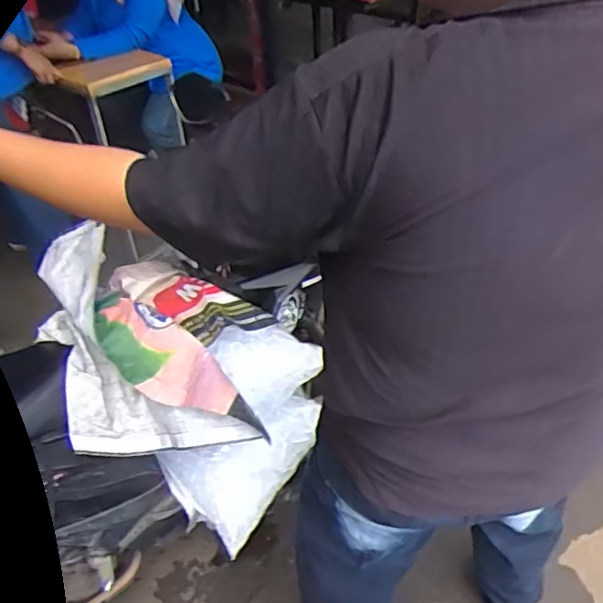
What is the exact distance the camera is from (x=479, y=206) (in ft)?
1.724

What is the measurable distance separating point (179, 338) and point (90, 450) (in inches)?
11.34

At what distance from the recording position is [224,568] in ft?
5.112

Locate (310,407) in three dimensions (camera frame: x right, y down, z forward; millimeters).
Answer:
(20, 243, 1339)

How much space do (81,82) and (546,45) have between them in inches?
76.34

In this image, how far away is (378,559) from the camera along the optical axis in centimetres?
102.1

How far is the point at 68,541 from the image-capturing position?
1183mm

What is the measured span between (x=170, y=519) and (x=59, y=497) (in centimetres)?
29.2

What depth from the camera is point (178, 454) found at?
127.9 cm

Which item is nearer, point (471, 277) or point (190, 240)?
point (471, 277)

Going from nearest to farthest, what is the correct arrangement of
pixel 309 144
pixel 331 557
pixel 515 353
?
pixel 309 144, pixel 515 353, pixel 331 557

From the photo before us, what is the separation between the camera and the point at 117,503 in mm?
1244

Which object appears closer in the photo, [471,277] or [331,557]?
[471,277]

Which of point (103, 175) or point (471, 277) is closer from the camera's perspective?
point (471, 277)

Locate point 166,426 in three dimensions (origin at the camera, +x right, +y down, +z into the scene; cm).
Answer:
(-27.3, 25.2, 117.9)

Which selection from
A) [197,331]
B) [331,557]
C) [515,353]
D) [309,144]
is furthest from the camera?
[197,331]

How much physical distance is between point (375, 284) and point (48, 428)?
85.5 cm

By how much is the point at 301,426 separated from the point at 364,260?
2.635 ft

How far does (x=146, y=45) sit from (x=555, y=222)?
198.1 cm

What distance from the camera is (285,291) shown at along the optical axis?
4.625 feet

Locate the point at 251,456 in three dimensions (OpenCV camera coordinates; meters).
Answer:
(-0.109, 0.338, 1.270)

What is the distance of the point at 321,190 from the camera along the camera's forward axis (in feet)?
1.852

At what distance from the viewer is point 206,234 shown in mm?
615
